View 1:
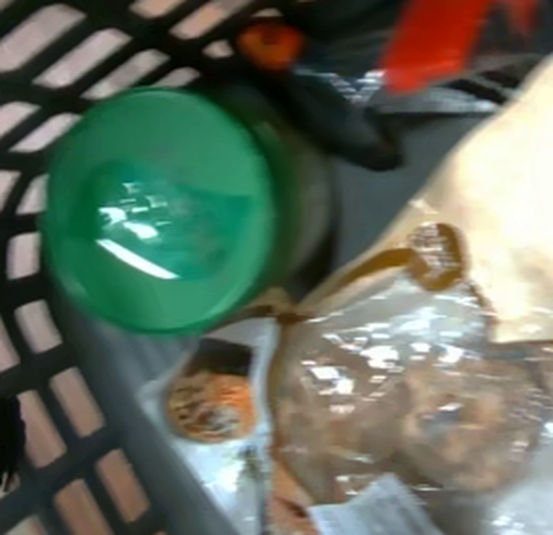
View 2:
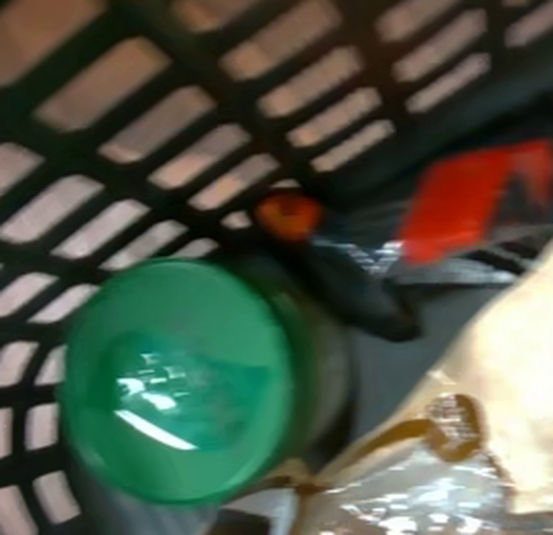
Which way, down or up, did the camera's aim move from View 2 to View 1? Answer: down
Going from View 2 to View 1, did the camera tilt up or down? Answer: down
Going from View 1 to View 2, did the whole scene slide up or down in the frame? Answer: down
